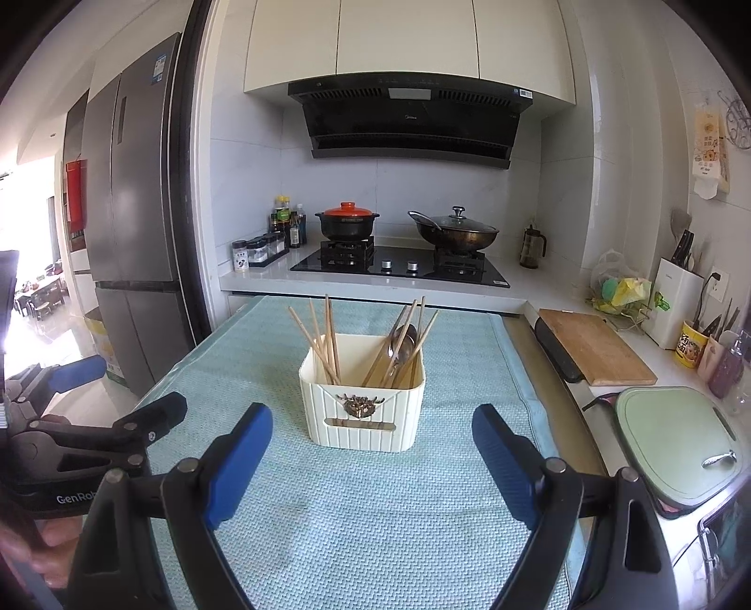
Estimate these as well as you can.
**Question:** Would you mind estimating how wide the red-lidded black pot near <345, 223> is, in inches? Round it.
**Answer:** 8 in.

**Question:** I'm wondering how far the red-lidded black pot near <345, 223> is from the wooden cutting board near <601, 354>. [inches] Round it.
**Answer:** 36 in.

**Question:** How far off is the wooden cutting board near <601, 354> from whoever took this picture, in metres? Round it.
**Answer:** 0.47 m.

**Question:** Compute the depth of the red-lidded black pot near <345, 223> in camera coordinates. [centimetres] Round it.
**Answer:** 101 cm.

